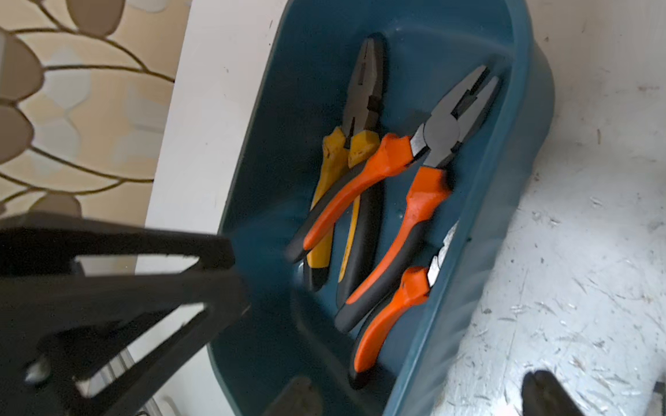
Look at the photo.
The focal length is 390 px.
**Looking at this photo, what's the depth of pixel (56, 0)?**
513 millimetres.

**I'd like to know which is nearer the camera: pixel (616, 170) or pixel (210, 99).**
Pixel (616, 170).

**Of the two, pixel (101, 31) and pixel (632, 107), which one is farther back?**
Pixel (101, 31).

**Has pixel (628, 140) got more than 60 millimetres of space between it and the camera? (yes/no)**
Yes.

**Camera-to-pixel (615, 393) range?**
146 millimetres.

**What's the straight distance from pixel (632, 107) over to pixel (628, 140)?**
13 millimetres.

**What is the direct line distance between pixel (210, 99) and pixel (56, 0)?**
222 millimetres.

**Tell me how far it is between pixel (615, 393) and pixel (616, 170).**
88 millimetres.

